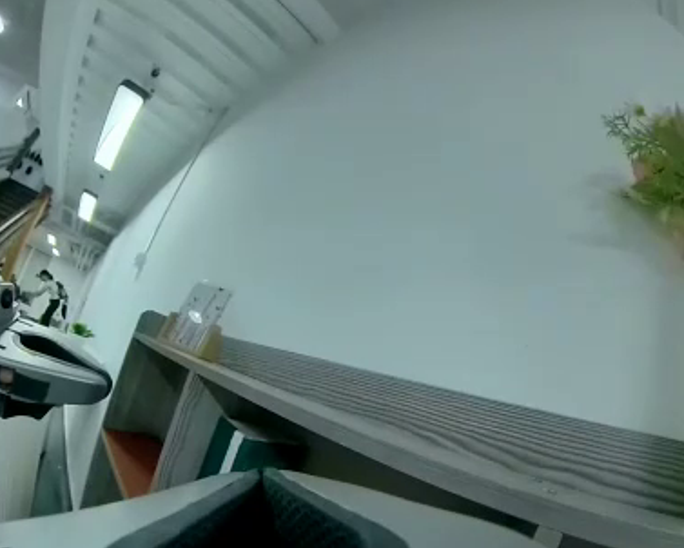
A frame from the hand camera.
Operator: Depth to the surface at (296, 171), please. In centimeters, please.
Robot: 64.8 centimeters
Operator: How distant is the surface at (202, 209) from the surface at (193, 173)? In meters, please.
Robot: 0.643 meters
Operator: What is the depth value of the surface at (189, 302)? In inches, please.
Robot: 17.5 inches
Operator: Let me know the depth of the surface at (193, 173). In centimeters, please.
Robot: 142.3 centimeters
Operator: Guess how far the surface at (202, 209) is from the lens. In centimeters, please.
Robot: 96.9 centimeters
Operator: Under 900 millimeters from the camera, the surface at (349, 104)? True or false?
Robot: true
